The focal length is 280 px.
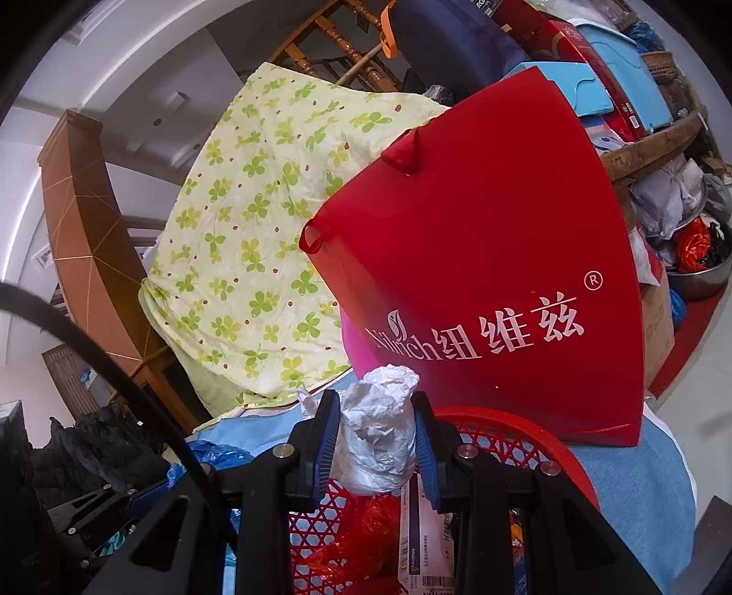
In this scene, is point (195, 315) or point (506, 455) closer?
point (506, 455)

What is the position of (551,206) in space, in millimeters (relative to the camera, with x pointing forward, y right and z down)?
(127, 103, -66)

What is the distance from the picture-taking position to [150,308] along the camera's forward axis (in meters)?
1.008

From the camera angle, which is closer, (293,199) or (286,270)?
(293,199)

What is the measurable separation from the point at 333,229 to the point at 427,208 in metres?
0.090

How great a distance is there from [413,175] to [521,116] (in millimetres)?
79

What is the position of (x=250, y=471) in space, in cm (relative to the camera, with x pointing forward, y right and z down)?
(6.5, -3.4, 4.2)

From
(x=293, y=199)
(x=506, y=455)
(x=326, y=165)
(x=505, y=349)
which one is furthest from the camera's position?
(x=293, y=199)

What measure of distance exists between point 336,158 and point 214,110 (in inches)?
114.13

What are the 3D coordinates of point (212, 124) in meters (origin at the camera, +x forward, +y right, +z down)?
(2.259, -1.857, -2.307)

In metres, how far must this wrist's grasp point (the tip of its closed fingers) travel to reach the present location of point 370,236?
0.126

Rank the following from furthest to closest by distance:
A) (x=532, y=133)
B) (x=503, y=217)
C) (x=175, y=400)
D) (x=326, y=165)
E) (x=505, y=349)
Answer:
(x=175, y=400) → (x=326, y=165) → (x=505, y=349) → (x=503, y=217) → (x=532, y=133)

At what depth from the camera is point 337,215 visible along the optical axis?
0.209 meters

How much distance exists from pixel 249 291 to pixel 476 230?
1.061 m

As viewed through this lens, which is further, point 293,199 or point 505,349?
point 293,199

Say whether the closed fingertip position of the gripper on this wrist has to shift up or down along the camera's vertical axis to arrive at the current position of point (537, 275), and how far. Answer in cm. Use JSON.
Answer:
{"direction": "up", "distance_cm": 6.6}

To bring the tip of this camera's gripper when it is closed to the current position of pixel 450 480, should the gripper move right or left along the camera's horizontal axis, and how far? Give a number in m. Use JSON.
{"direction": "right", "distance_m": 0.021}

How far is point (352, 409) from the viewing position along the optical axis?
111 millimetres

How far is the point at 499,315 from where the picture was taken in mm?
186

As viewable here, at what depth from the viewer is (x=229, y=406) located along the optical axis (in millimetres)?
1126

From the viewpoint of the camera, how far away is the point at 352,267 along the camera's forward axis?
247 millimetres

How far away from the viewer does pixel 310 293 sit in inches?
41.15

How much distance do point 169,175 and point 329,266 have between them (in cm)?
361.4

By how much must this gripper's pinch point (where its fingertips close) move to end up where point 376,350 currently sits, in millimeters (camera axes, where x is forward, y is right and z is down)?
(248, 6, 1)

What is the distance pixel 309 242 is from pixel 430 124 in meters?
0.170

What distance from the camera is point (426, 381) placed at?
29.6 cm

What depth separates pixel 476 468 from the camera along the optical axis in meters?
0.067
